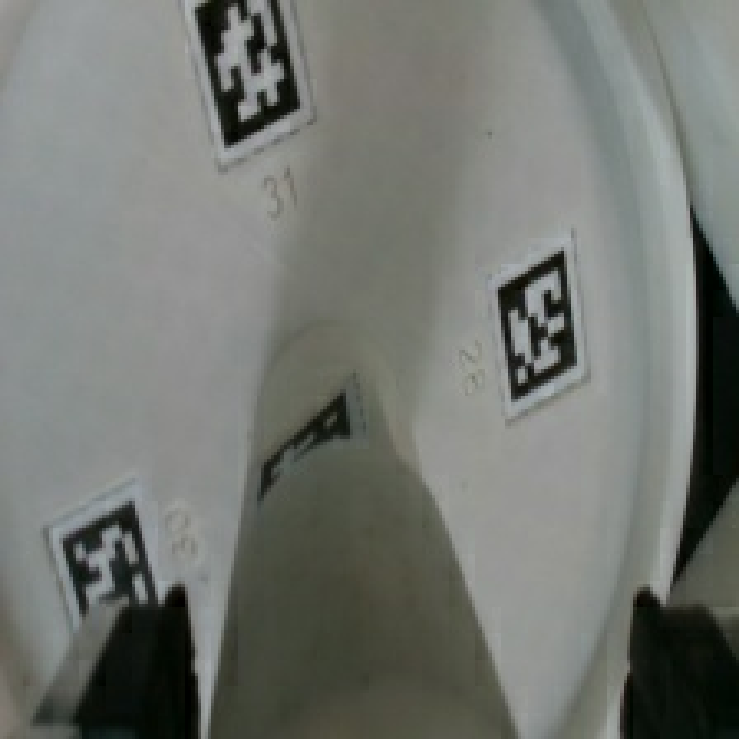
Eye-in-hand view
Tell me if the spot at (450,618) is farther away than the disc at (397,199). (Y/N)
Don't guess: give "null" if it isn't shown.
Answer:
N.
